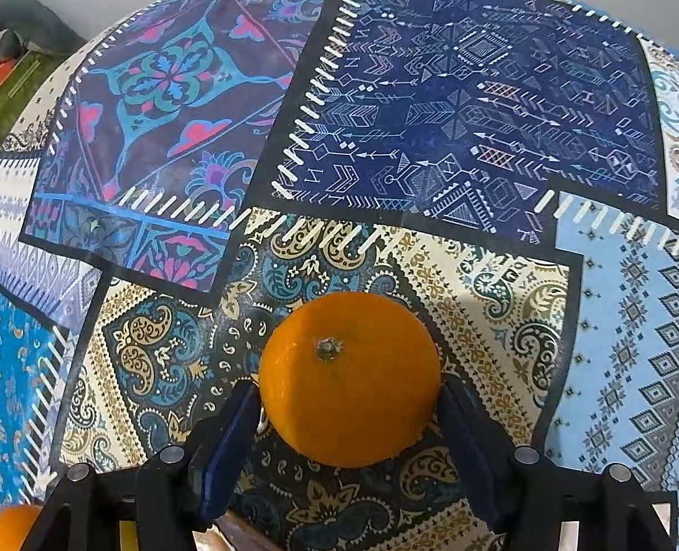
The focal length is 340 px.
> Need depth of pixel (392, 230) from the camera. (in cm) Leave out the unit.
13.9
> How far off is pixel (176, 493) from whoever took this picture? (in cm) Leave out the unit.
5.9
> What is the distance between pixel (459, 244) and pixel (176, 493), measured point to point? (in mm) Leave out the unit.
127
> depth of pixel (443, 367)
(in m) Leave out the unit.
0.123
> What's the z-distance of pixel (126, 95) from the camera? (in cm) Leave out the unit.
17.8
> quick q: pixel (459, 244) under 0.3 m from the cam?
Yes
